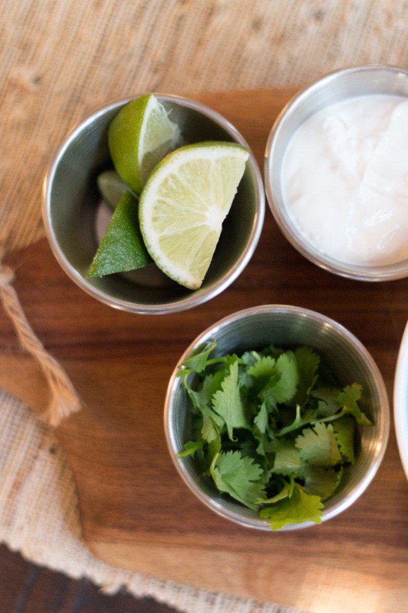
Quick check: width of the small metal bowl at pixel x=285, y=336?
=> About 6.4 centimetres.
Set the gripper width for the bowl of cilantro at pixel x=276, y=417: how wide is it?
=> About 6.5 centimetres.
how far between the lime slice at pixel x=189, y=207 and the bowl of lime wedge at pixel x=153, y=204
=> About 1.1 centimetres.
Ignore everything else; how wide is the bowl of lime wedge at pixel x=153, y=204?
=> About 6.5 centimetres.
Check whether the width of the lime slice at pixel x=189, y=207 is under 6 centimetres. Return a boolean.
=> True
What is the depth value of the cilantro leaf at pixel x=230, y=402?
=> About 25.6 centimetres.
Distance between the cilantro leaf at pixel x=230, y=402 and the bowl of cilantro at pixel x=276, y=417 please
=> About 2.2 centimetres.
